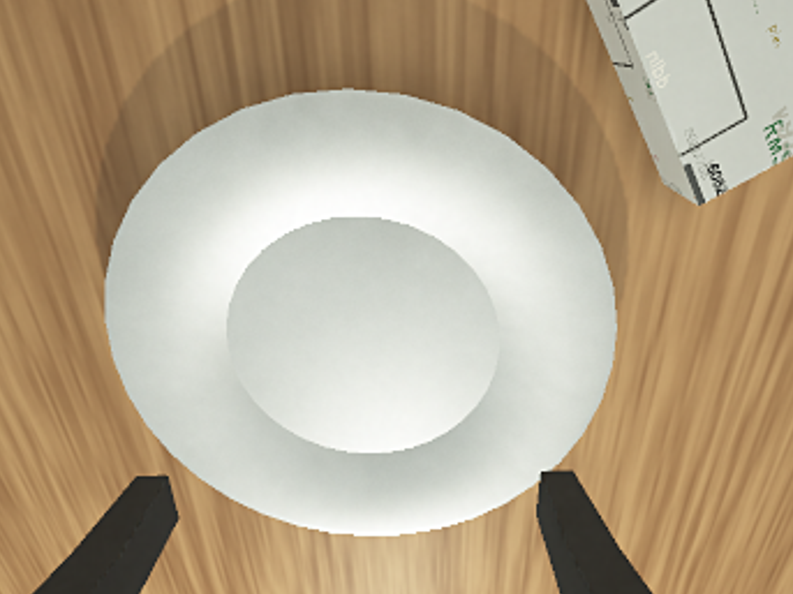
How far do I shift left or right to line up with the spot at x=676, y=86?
right 0.079m
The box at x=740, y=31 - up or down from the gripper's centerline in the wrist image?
up
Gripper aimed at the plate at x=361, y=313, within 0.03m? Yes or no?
yes
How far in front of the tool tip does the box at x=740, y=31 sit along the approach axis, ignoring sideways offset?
0.077m
